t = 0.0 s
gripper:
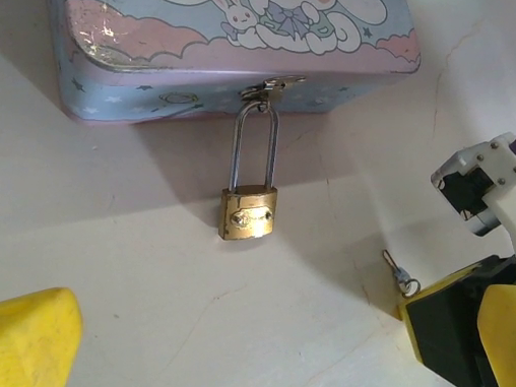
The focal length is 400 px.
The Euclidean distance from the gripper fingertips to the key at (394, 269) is 8 inches.
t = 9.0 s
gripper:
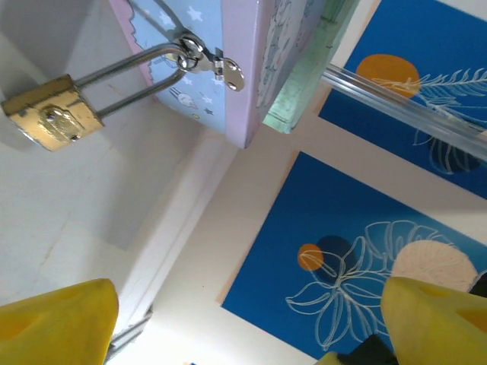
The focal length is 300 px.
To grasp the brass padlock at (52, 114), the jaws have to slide left.
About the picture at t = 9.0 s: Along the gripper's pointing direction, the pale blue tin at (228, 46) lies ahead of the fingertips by 2 inches.
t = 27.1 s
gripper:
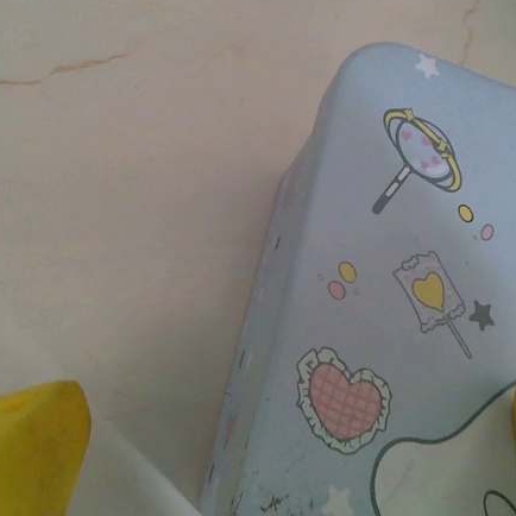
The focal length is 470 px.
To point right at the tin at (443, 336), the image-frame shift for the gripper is up.
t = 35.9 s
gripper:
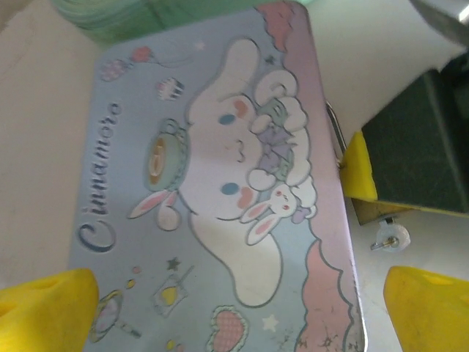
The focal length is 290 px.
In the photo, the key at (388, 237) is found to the right of the gripper.
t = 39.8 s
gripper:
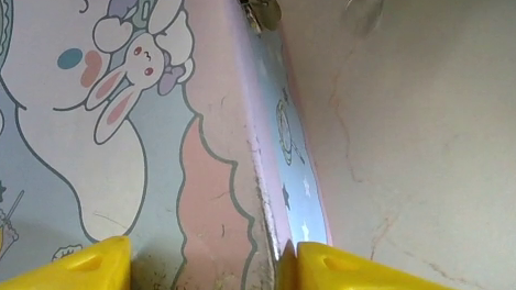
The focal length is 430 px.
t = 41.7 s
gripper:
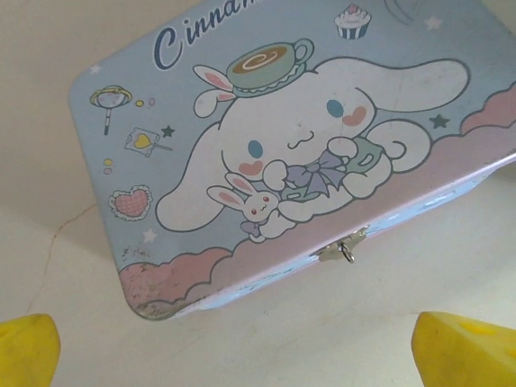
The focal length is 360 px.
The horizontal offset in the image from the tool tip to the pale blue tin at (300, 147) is 1 inch right.
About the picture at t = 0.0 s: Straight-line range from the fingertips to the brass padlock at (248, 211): 4 inches.
